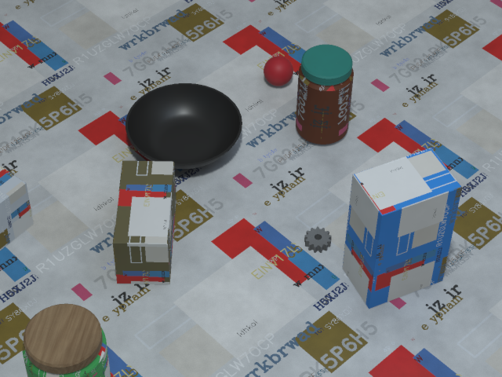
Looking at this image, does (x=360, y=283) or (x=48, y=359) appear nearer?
(x=48, y=359)

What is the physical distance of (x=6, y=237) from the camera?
144.7cm

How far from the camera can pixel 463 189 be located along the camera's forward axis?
1.53m

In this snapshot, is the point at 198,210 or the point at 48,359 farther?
the point at 198,210

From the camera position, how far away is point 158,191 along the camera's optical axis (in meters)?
1.42

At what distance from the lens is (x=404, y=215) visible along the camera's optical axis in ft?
4.26

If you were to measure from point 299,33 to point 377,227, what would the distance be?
1.631 ft

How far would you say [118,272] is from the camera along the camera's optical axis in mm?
1405

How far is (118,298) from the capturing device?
4.612ft

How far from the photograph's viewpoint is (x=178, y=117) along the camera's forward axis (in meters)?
1.60

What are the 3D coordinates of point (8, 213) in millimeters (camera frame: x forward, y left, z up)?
(1425, 282, -29)

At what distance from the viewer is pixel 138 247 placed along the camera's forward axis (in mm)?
1371

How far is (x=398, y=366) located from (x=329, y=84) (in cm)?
35.9

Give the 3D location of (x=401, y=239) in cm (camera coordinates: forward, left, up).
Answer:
(132.8, -16.2, -5.5)

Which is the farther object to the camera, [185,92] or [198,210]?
[185,92]

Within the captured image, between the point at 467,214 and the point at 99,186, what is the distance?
0.45m

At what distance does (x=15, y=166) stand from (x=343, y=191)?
41.3 cm
